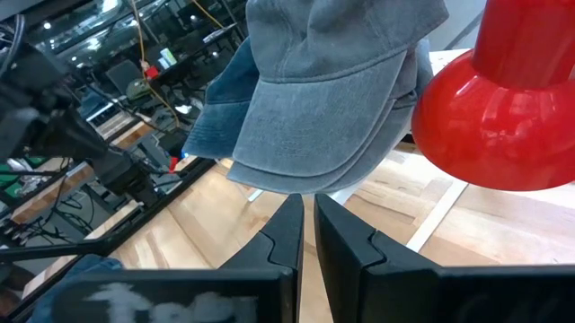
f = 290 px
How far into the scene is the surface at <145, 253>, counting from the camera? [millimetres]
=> Roughly 608 mm
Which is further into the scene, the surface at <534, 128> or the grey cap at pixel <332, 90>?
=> The grey cap at pixel <332, 90>
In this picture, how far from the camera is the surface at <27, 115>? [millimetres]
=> Roughly 314 mm
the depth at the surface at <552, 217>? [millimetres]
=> Roughly 294 mm
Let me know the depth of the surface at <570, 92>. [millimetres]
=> Roughly 169 mm
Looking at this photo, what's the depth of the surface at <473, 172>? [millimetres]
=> Roughly 204 mm
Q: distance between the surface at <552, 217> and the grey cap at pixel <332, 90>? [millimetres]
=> Roughly 267 mm
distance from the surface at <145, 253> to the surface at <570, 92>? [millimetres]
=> Roughly 678 mm
